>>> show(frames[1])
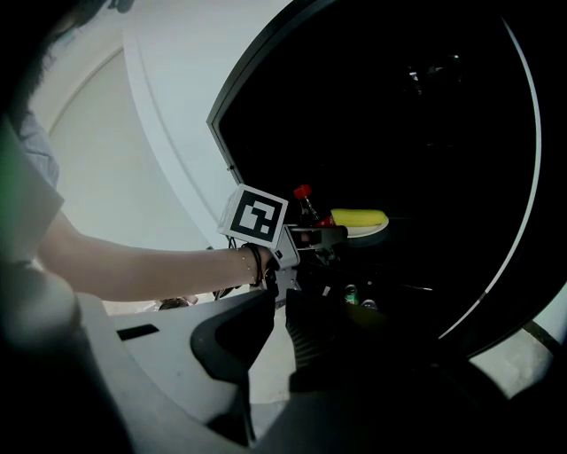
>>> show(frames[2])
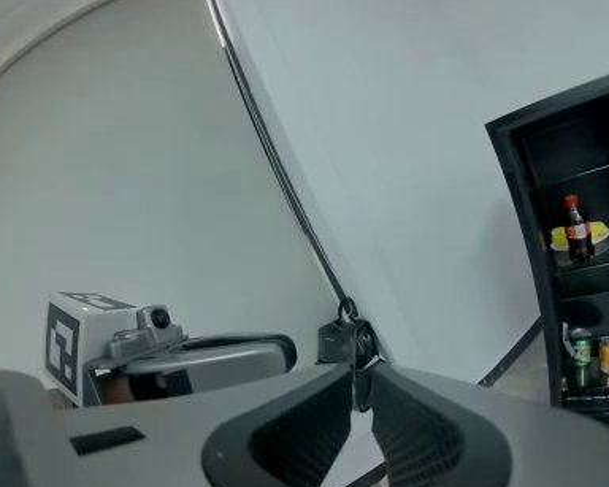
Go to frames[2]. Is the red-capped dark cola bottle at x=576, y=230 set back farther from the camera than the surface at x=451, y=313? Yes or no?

no

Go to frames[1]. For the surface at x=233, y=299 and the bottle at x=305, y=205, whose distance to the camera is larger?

the bottle at x=305, y=205

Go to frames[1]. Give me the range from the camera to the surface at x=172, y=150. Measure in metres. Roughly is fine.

0.46 m

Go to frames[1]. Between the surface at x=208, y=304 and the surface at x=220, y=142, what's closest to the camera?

the surface at x=208, y=304

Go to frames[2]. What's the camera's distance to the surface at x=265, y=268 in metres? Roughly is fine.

0.94 m

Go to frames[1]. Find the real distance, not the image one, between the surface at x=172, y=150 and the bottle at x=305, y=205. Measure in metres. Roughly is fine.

0.68 m

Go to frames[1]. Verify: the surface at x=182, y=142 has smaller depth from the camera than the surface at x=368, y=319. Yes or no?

no

